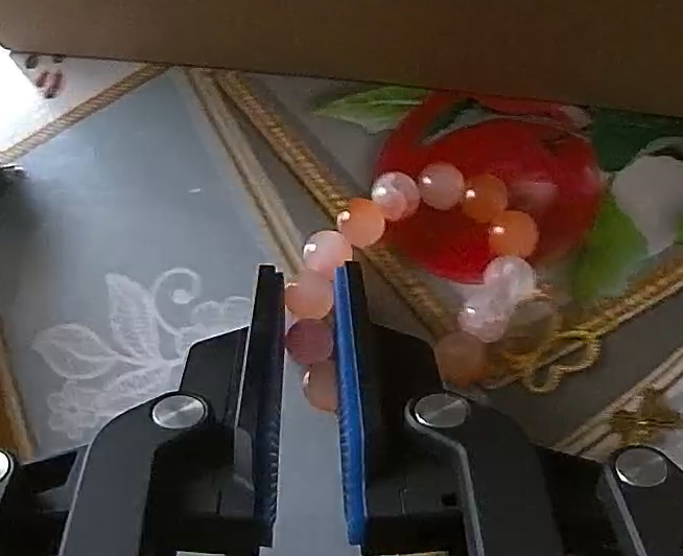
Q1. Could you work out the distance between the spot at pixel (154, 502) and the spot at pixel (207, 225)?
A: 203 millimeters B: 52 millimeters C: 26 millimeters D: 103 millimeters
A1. D

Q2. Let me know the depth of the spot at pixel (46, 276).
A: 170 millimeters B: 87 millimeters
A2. A

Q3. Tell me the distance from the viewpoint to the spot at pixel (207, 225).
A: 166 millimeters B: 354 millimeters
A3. A

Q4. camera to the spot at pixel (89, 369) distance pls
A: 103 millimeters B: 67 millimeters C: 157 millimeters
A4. C

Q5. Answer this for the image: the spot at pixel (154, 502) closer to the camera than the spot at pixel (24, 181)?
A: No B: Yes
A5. B

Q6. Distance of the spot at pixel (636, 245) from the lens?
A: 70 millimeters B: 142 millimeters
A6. B

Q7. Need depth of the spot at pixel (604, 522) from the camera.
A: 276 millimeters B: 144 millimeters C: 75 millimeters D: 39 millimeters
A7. C

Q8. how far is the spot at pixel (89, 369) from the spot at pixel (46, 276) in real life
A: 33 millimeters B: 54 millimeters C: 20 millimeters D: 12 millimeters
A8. A

